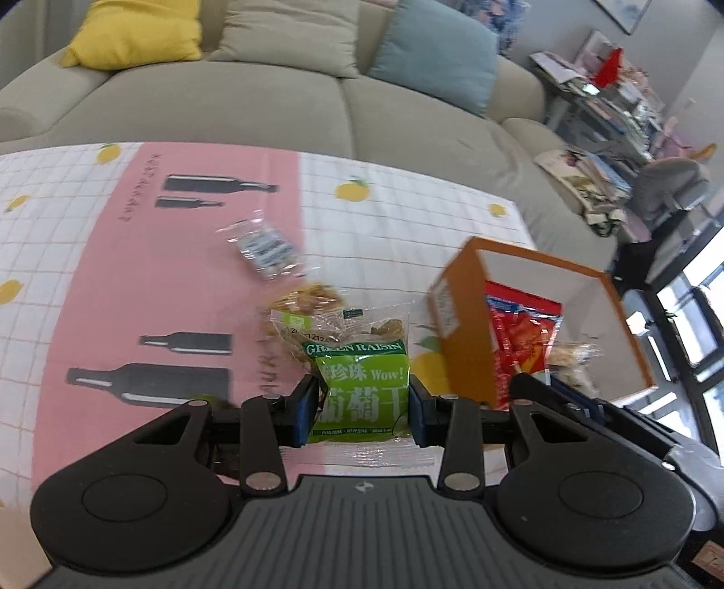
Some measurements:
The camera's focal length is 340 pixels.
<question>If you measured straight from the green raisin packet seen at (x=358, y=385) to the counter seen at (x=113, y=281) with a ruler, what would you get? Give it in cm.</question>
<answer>33.7 centimeters</answer>
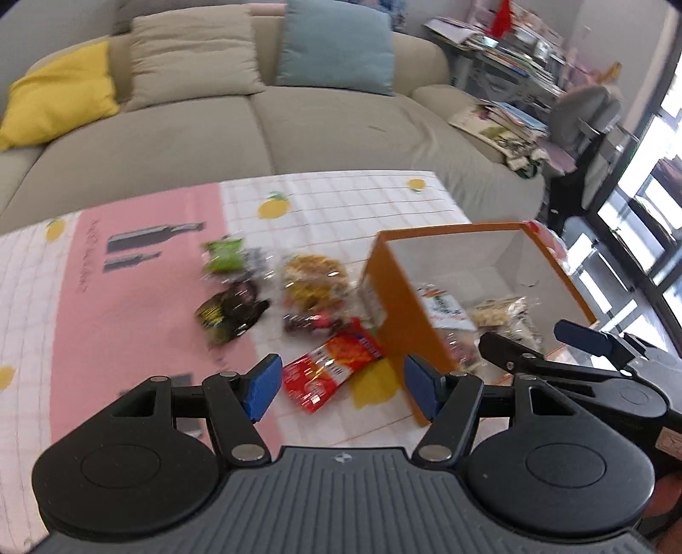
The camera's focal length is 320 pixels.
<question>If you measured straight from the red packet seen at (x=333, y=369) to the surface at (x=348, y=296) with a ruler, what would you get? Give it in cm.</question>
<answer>10.6 centimeters</answer>
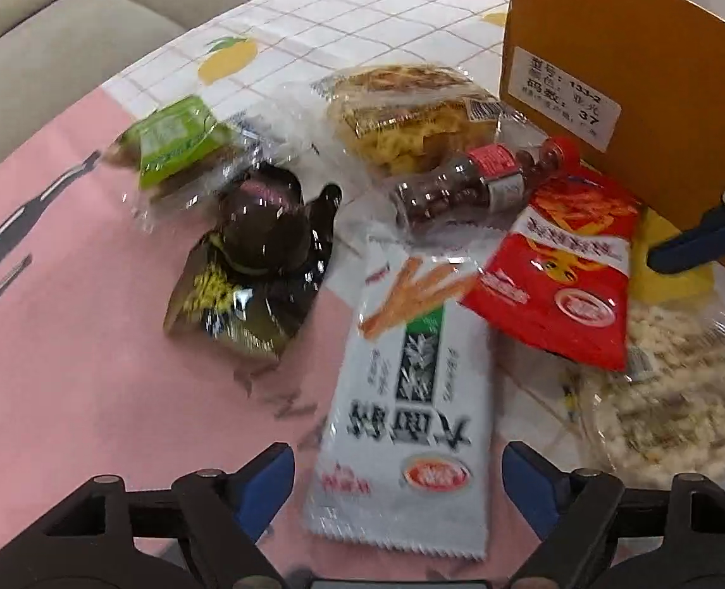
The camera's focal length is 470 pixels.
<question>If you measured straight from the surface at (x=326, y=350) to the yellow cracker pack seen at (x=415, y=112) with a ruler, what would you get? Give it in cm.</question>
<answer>12.2 centimeters</answer>
